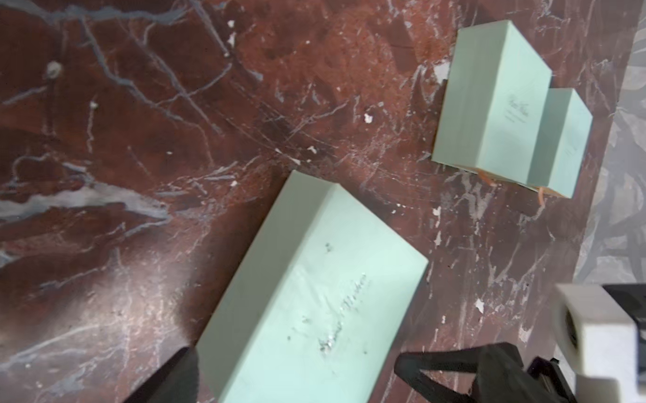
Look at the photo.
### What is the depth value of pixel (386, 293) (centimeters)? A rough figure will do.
17 cm

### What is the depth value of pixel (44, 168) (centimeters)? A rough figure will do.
10 cm

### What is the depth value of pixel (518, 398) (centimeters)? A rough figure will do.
7 cm

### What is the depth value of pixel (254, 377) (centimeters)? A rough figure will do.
13 cm

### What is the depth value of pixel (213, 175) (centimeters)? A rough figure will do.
14 cm

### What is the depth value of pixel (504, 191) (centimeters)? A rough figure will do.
32 cm

